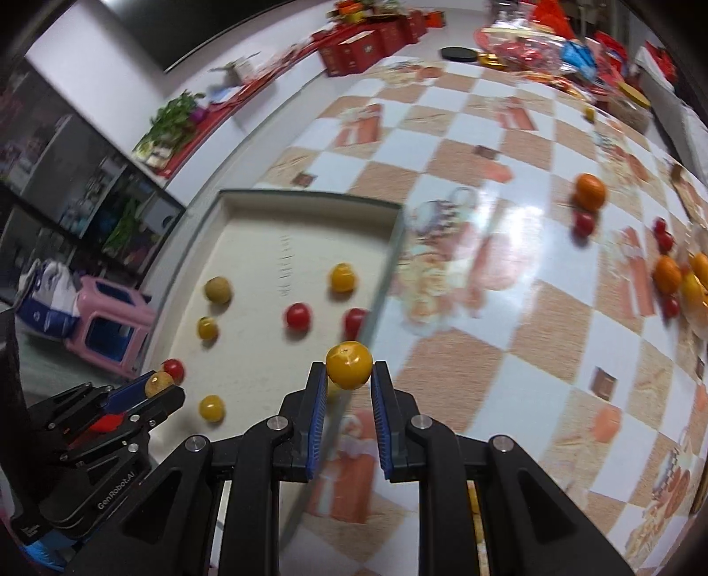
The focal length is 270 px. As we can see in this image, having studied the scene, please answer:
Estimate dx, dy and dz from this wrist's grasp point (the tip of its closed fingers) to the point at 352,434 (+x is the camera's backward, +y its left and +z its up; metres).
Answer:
(-0.051, -0.002, -0.058)

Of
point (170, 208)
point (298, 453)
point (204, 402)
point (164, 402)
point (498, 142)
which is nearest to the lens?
point (298, 453)

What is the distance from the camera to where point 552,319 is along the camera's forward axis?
0.530 feet

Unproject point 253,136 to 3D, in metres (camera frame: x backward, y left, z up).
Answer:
(-1.357, 0.569, 1.003)

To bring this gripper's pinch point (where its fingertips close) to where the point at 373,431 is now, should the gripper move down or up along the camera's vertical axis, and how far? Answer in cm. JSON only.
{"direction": "down", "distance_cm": 5.4}

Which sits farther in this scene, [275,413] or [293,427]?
[275,413]

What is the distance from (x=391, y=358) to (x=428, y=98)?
34.5 cm

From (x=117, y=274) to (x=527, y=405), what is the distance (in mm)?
1638

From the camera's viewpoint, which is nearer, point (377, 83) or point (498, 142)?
point (498, 142)

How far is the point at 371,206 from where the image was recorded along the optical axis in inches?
8.14

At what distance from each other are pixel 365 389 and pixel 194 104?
167.2 centimetres

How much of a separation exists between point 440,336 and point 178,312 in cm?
25.9

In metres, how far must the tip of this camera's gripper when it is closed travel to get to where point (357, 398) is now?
0.068

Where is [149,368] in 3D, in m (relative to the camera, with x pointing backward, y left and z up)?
(-0.227, 0.210, -0.070)

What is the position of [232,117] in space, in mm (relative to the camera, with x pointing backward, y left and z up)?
(-1165, 642, 1029)

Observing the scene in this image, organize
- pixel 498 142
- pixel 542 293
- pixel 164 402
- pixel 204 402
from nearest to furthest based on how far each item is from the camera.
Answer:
pixel 164 402 → pixel 542 293 → pixel 204 402 → pixel 498 142

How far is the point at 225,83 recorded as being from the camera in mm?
1206

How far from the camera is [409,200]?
234mm

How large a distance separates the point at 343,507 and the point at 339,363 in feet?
0.443

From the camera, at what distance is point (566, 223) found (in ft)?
0.588

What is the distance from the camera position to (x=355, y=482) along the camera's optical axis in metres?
0.165

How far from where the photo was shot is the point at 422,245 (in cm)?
21.5

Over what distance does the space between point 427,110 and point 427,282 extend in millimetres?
245

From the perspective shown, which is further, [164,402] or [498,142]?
[498,142]

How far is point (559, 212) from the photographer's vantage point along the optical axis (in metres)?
0.184

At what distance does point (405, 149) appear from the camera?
10.23 inches

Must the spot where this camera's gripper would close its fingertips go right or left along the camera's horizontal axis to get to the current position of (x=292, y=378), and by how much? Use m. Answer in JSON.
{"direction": "left", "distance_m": 0.043}
